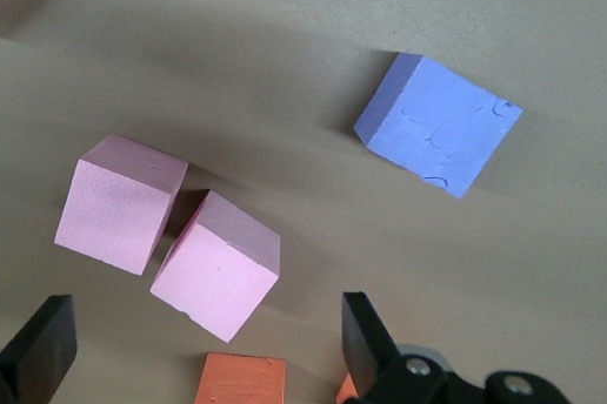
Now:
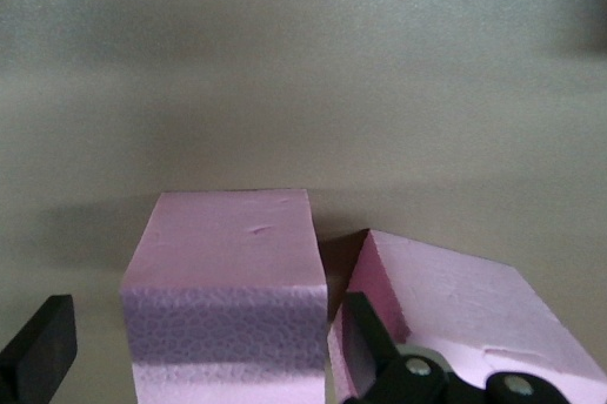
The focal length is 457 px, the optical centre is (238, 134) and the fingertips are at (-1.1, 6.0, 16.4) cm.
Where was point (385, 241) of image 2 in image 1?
[214, 196]
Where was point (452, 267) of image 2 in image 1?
[243, 219]
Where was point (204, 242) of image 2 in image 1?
[125, 160]
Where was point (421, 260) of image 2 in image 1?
[228, 210]
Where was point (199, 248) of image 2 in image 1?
[121, 161]
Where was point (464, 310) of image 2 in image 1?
[231, 231]
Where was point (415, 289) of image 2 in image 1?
[214, 215]
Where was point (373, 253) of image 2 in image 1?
[206, 199]
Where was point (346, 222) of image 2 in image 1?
[201, 183]
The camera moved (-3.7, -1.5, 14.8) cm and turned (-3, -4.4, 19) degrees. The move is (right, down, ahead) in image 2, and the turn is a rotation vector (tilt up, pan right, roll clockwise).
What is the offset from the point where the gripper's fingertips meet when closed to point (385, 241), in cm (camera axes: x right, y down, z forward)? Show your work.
Match in image 1: (214, 196)
Lens distortion: small
Corrected for the turn = (214, 196) rotated by (3, 4.4, -19) degrees = (266, 171)
Disparity in x = 266 - 385 = -119 px
Pixels from centre = 266 - 238 = 28 px
Depth = (focal length * move right - pixels from centre * move ahead) / disparity = (457 * (-3.7) - 28 * 14.8) / (-119) = (-1690.9 - 414.4) / (-119) = -2105.3 / (-119) = 17.7 cm
Right of the camera = (x - centre x) * depth / focal length = (385 - 238) * 17.7 / 457 = 5.7 cm
Down from the camera = (y - centre y) * depth / focal length = (241 - 134) * 17.7 / 457 = 4.1 cm
Offset = (right, down, depth) - fingertips = (5.7, 4.1, 17.7) - (-1.1, 6.0, 16.4) = (6.8, -1.9, 1.3) cm
Is that point where the fingertips would close? no
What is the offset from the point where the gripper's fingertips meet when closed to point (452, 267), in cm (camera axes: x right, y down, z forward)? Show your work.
Match in image 1: (243, 219)
Lens distortion: small
Corrected for the turn = (243, 219) rotated by (3, 4.4, -19) degrees = (301, 183)
Disparity in x = 301 - 452 = -151 px
Pixels from centre = 301 - 238 = 63 px
Depth = (focal length * move right - pixels from centre * move ahead) / disparity = (457 * (-3.7) - 63 * 14.8) / (-151) = (-1690.9 - 932.4) / (-151) = -2623.3 / (-151) = 17.4 cm
Right of the camera = (x - centre x) * depth / focal length = (452 - 238) * 17.4 / 457 = 8.1 cm
Down from the camera = (y - centre y) * depth / focal length = (267 - 134) * 17.4 / 457 = 5.1 cm
Offset = (right, down, depth) - fingertips = (8.1, 5.1, 17.4) - (-1.1, 6.0, 16.4) = (9.2, -0.9, 1.0) cm
Is that point where the fingertips would close? no
